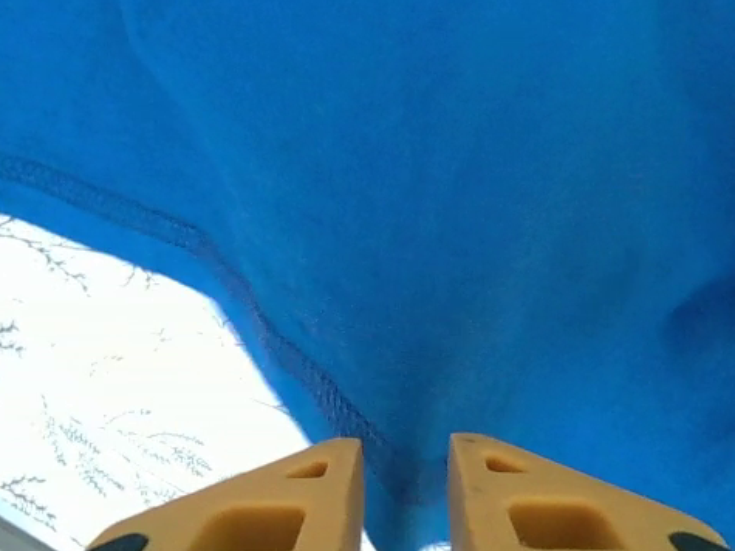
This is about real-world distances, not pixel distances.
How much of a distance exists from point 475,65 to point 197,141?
76 millimetres

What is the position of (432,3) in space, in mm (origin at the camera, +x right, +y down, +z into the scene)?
(16, -66, 144)

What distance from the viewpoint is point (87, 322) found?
184 mm

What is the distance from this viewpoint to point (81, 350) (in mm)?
187

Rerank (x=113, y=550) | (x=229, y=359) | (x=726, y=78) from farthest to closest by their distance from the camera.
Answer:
1. (x=229, y=359)
2. (x=726, y=78)
3. (x=113, y=550)

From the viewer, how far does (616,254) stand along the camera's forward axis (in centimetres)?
14.6

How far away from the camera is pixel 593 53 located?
0.450 feet

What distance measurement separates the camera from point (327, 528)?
0.222 feet

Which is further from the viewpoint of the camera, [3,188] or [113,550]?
[3,188]

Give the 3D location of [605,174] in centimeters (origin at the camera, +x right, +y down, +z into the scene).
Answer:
(5.7, -2.4, 14.3)

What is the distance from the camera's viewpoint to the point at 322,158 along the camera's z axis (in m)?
0.15

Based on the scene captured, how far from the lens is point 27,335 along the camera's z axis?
0.19 m

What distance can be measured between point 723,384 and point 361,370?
89 mm

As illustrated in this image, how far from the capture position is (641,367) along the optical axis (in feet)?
0.49

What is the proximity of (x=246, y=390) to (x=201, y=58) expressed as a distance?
9.1 cm

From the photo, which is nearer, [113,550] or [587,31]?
[113,550]

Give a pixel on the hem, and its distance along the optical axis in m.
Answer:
(136,209), 0.175 m

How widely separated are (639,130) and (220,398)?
0.437 feet
